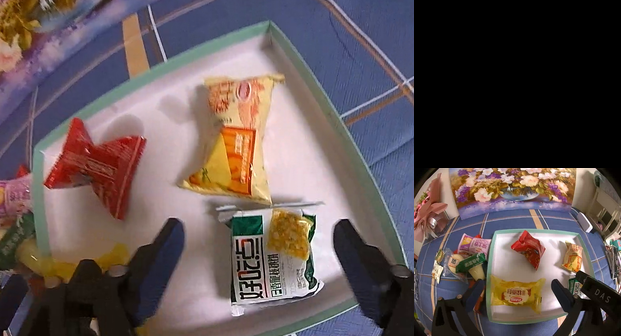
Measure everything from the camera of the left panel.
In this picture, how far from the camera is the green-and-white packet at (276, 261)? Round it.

0.14 m.

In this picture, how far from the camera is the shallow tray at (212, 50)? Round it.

0.21 m.

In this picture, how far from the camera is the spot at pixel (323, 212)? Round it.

0.16 m.

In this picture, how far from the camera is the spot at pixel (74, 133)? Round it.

0.20 m.

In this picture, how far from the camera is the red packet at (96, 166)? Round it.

0.19 m.

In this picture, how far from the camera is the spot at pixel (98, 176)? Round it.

0.19 m.

